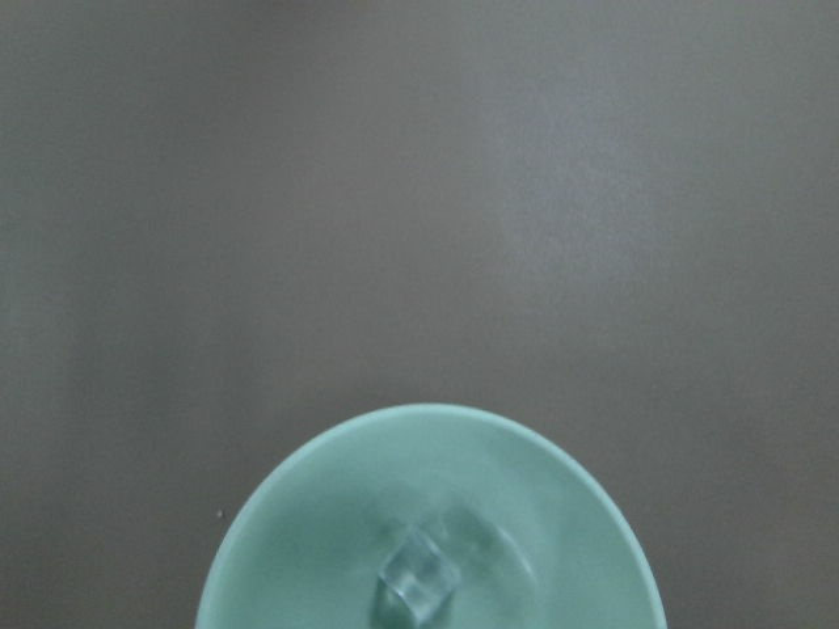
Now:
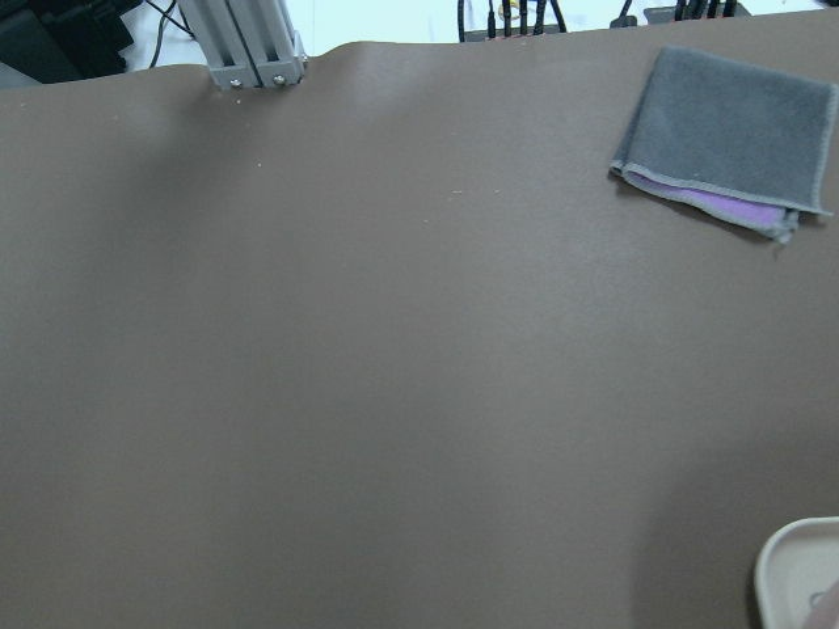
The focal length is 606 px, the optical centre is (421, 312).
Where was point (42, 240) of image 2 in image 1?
out of view
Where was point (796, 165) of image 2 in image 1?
out of view
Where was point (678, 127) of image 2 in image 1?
out of view
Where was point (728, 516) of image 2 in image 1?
out of view
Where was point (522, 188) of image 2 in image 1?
out of view
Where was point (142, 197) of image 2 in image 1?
out of view
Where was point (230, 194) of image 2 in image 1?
out of view
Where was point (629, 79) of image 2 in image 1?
out of view
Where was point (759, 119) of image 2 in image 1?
out of view
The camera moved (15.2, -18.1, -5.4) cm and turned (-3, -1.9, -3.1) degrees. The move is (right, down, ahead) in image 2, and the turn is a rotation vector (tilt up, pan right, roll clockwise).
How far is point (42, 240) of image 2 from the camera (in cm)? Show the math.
Match in image 1: out of view, so can't triangulate
Depth by eye ≈ 42.9 cm
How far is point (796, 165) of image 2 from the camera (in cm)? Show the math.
Match in image 1: out of view, so can't triangulate
Depth by eye ≈ 40.0 cm
